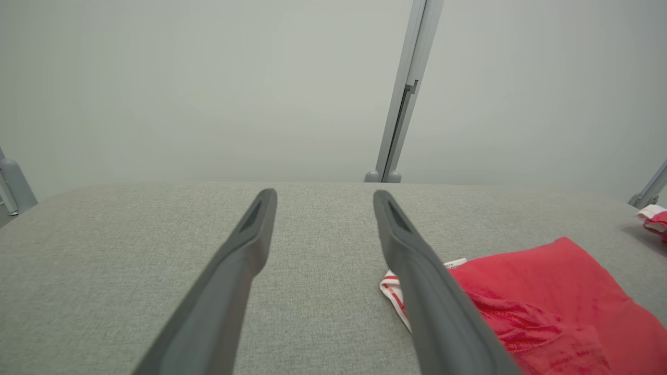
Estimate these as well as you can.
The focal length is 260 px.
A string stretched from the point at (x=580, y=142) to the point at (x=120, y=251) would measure 117.7cm.
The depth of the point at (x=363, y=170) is 75.9cm.
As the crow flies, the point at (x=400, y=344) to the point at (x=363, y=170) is 58.3cm.
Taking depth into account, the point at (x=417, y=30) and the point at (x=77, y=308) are 73.1cm apart.
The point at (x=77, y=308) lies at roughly 19.7cm from the camera.
